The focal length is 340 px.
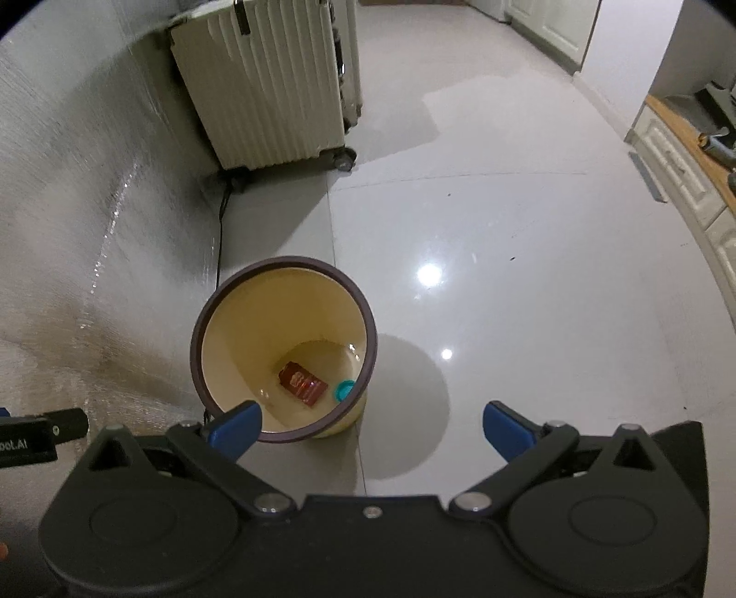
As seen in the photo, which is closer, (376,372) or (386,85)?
(376,372)

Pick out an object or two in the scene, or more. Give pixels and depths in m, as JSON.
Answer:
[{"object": "glossy grey tiled floor", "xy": [506, 221], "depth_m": 0.790}]

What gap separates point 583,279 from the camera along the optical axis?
718 mm

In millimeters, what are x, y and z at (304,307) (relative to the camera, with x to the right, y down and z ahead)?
(-119, -19, 562)

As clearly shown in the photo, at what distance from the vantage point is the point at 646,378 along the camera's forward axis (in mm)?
609

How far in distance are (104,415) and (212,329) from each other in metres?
0.201

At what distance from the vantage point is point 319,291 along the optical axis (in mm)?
502

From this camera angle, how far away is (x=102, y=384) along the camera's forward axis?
12.91 inches

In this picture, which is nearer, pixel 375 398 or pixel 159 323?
pixel 159 323

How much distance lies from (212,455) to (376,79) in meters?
1.433

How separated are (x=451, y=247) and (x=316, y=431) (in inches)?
21.75

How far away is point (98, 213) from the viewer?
334 mm

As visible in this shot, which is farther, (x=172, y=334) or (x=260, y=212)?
(x=260, y=212)

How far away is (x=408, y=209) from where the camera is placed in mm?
816

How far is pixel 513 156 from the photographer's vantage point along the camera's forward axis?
89.3 cm

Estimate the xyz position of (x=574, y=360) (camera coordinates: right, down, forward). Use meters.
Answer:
(0.425, 0.089, 0.642)

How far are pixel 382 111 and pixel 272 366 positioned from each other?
902mm

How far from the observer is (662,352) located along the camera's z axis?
629mm
